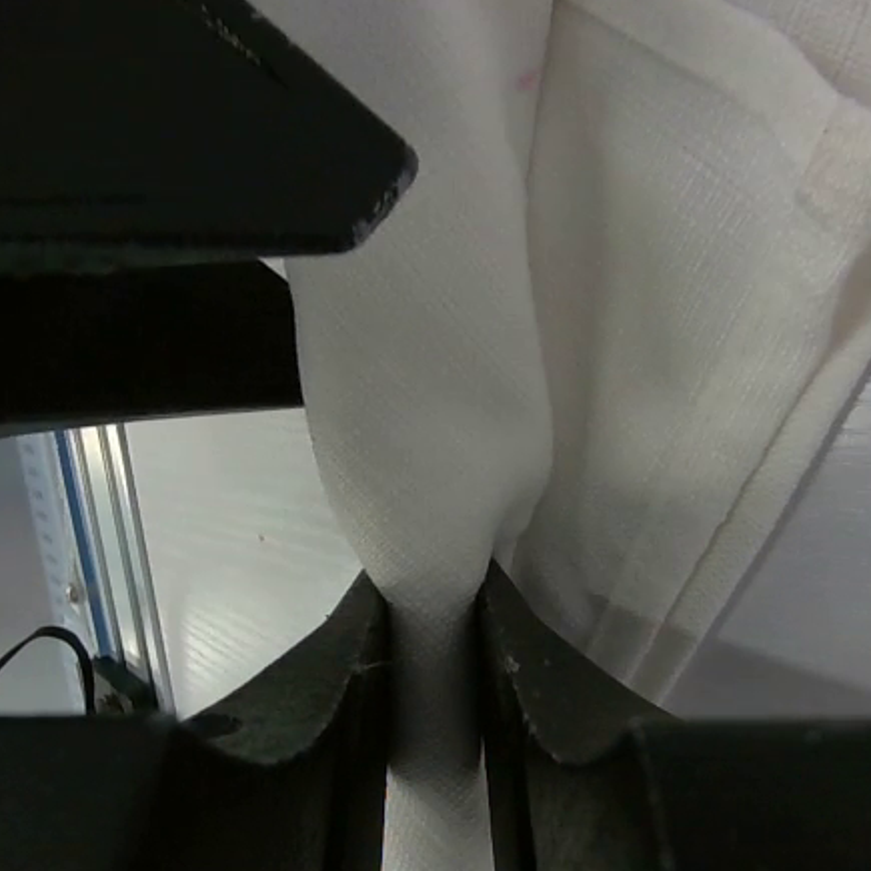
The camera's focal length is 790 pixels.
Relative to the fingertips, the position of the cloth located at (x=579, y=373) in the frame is higher.
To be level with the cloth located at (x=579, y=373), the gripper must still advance 15 mm.
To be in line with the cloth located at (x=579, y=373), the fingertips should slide 24 mm to the right.
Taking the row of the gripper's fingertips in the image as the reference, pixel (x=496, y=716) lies below it.
